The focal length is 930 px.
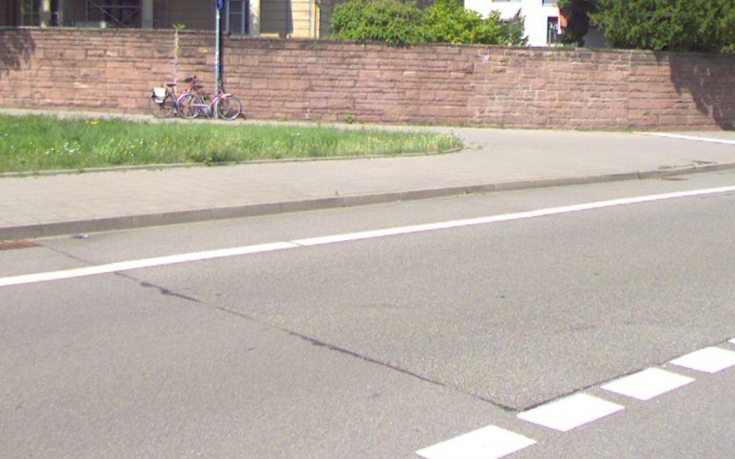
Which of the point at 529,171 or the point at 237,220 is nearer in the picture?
the point at 237,220

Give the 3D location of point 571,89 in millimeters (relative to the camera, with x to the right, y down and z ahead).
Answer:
(5745, -3820, 26575)

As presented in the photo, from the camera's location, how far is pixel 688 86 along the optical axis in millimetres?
28411

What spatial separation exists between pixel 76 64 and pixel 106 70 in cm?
91

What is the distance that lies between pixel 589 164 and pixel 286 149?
546cm

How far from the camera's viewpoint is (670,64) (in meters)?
27.7

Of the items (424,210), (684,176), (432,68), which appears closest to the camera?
(424,210)

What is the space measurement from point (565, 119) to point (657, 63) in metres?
3.51

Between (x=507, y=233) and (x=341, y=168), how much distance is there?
4.73 metres

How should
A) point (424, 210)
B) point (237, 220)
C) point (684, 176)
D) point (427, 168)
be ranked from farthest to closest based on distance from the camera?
point (684, 176) > point (427, 168) > point (424, 210) > point (237, 220)

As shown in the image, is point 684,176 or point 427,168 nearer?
point 427,168

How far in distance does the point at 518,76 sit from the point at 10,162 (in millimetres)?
16737

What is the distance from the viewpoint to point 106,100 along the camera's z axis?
25.0 meters

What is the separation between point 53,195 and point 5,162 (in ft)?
7.48

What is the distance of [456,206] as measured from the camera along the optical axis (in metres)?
11.7

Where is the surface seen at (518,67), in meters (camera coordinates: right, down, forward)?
(4.20, -4.33, 25.95)

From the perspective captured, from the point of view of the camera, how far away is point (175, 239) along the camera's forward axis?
885 centimetres

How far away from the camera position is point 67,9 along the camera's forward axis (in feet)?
120

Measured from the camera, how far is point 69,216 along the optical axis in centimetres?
927

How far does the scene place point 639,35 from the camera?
27.3 metres

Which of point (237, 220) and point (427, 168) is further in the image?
point (427, 168)

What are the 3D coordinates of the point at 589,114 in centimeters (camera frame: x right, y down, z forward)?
(629, -319, 2691)

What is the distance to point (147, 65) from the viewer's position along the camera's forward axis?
975 inches
